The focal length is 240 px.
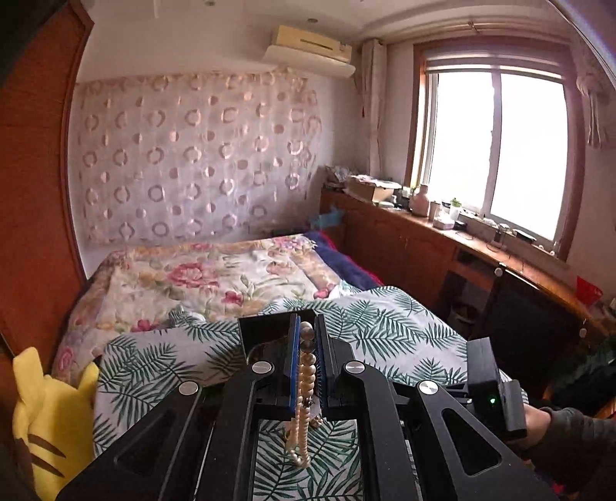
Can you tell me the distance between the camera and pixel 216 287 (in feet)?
3.276

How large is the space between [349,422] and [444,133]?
2.185 m

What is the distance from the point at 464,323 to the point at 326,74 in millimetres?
2490

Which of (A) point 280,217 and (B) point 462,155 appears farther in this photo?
(A) point 280,217

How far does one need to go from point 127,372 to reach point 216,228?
6.252 feet

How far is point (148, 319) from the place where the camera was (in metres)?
0.727

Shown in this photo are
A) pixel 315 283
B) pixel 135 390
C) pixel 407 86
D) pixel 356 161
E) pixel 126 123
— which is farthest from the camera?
pixel 356 161

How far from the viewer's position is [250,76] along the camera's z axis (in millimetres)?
1542

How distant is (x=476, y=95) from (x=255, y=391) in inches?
88.82

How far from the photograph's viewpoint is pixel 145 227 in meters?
1.689

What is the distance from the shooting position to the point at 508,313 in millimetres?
604

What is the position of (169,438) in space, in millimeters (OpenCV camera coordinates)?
(-37, 48, 43)

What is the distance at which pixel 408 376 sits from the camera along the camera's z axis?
334mm

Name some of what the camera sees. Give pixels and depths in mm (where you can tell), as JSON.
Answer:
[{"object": "bed", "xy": [208, 278], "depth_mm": 1067}, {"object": "yellow plush toy", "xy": [50, 416]}, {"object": "white pearl necklace", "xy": [303, 389]}]

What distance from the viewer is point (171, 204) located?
1.735 metres

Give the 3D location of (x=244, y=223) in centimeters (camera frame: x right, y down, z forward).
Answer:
(-59.2, -36.1, 213.9)

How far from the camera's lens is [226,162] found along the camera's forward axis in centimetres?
182.1

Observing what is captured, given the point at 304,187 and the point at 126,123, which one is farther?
the point at 304,187
